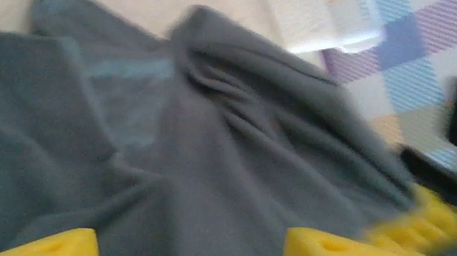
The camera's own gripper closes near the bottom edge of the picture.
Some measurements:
> Estimate the left/right move needed to align the gripper with the grey cloth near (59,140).
(A) right 10.9 centimeters
(B) left 10.9 centimeters
B
> How far forward of the tool tip is the grey cloth, along the tool axis?
(A) 33.3 centimeters
(B) 19.8 centimeters
B
